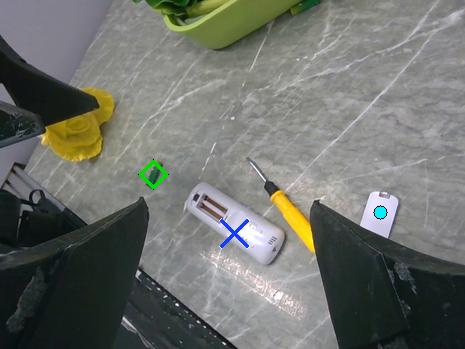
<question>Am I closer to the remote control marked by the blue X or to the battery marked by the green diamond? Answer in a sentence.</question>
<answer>Of the battery marked by the green diamond and the remote control marked by the blue X, the fingertips are closer to the remote control.</answer>
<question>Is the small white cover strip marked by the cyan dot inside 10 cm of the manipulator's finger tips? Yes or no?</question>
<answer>No.</answer>
